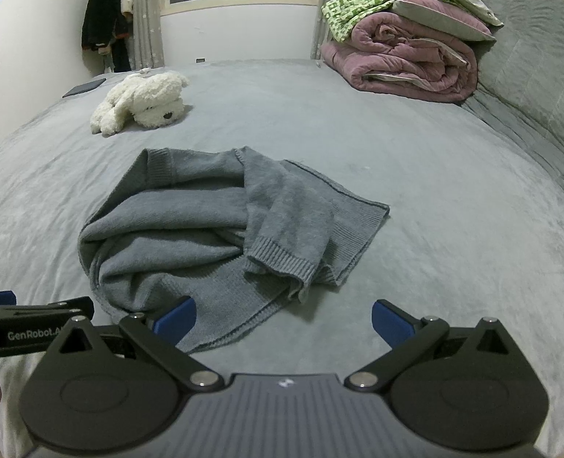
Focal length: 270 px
(1) camera distance: the point at (470,198) less than the point at (473,362)? Yes or no?
Solution: no
(2) camera distance: the point at (182,180) less than the point at (158,230)? Yes or no?
Solution: no
(3) camera distance: the point at (166,203) less than the point at (180,128)? Yes or no?
Solution: yes
